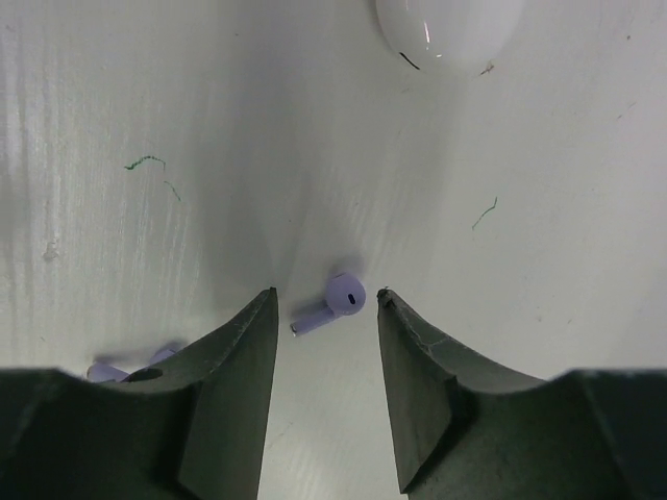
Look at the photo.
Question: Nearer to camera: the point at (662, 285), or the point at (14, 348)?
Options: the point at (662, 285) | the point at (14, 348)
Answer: the point at (14, 348)

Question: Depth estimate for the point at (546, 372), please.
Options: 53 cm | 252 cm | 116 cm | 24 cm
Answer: 24 cm

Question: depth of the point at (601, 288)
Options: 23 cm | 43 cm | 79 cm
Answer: 23 cm

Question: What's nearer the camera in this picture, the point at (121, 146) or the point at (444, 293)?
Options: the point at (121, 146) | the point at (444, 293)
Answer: the point at (121, 146)

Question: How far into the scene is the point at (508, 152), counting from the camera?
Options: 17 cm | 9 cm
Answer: 17 cm

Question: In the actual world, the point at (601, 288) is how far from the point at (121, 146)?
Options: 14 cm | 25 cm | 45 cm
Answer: 25 cm

